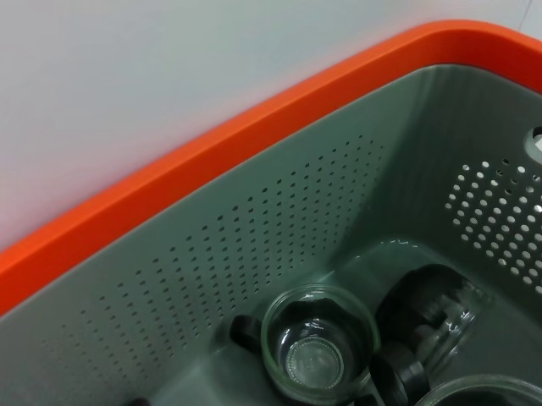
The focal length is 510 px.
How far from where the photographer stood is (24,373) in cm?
24.6

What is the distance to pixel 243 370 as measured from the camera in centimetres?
35.9

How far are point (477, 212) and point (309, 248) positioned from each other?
11.9 cm

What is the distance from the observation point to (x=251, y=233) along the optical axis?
302 millimetres

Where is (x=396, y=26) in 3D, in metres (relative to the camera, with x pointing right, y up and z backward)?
(0.072, 0.098, -0.284)

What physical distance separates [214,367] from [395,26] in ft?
0.813

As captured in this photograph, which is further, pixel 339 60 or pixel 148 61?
pixel 339 60

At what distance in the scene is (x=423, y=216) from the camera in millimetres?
397

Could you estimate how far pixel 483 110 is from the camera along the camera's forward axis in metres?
0.315

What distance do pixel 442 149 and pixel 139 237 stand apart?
21.3 cm

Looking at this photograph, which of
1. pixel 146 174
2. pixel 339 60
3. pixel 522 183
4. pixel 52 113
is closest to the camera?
pixel 52 113

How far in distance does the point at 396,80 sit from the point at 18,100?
20.0 centimetres

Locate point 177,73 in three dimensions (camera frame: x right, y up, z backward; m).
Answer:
(-0.036, 0.055, -0.213)

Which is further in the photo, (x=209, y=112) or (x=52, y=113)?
(x=209, y=112)

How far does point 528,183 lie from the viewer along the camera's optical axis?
1.063 feet

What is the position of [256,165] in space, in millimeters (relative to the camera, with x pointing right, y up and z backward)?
(-5, 21, -262)

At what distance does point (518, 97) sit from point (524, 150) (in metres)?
0.035

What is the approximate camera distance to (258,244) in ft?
1.034

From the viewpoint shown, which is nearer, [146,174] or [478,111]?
[146,174]

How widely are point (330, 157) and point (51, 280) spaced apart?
16.6cm

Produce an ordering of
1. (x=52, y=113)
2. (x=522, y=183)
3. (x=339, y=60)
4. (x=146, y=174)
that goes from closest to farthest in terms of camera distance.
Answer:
(x=52, y=113)
(x=146, y=174)
(x=339, y=60)
(x=522, y=183)

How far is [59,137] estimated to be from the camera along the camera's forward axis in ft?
0.650

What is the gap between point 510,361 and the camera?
0.360 meters
